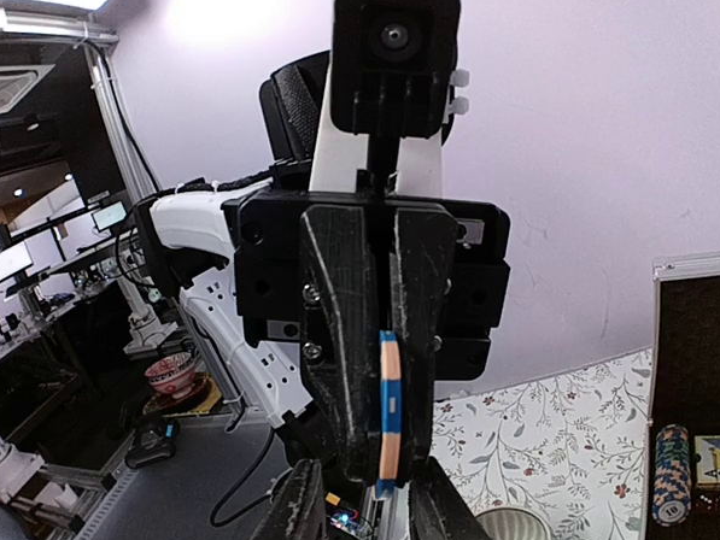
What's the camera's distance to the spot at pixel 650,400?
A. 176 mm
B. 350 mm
B
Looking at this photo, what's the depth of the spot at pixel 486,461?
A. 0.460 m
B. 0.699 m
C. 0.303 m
A
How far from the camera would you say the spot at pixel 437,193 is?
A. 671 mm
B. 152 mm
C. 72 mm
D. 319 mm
B
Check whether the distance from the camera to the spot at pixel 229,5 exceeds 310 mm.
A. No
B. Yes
B
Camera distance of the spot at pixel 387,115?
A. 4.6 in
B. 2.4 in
A
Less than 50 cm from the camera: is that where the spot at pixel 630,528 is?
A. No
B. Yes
B
